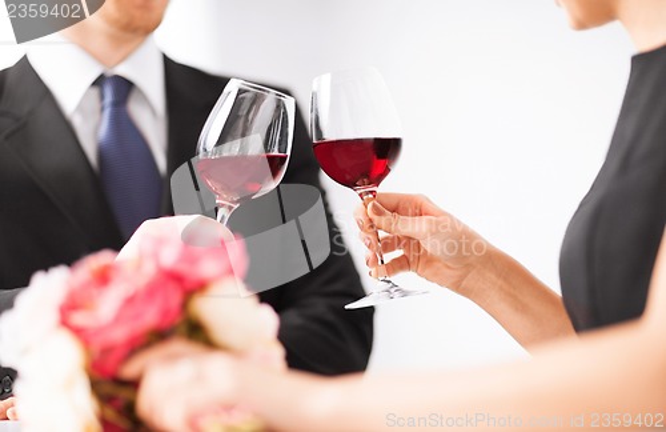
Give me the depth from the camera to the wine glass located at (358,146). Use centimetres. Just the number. 115.4
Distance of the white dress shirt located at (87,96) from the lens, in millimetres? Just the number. 1491
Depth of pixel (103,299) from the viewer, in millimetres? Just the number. 857
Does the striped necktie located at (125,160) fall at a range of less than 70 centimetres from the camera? No.
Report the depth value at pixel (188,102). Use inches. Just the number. 59.8
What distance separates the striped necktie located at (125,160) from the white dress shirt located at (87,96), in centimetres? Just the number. 9.0
